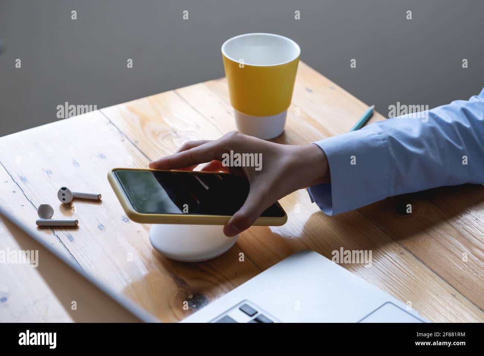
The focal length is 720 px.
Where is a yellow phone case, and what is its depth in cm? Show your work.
Pixel: (178, 217)
Edges: (116, 196), (285, 223)
Span in the image = √((285 − 116)² + (223 − 196)²) = 171 px
Actual span ≈ 14.5 cm
Distance from the camera = focal length × actual span / span in the image = 720 × 14.5 / 171 = 61.1 cm
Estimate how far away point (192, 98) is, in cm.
88.6
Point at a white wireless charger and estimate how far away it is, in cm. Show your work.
Pixel: (190, 241)
Edges: (149, 239), (233, 243)
Span in the image = √((233 − 149)² + (243 − 239)²) = 84 px
Actual span ≈ 7.4 cm
Distance from the camera = focal length × actual span / span in the image = 720 × 7.4 / 84 = 63.4 cm
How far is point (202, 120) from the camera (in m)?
0.837
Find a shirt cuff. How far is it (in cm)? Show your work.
Pixel: (353, 172)
Edges: (328, 214), (376, 132)
Span in the image = √((376 − 328)² + (214 − 132)²) = 95 px
Actual span ≈ 9.2 cm
Distance from the camera = focal length × actual span / span in the image = 720 × 9.2 / 95 = 69.7 cm
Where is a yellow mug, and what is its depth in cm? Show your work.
Pixel: (260, 80)
Edges: (259, 33), (261, 138)
Span in the image = √((261 − 259)² + (138 − 33)²) = 105 px
Actual span ≈ 11.7 cm
Distance from the camera = focal length × actual span / span in the image = 720 × 11.7 / 105 = 80.2 cm
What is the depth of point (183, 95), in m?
0.891
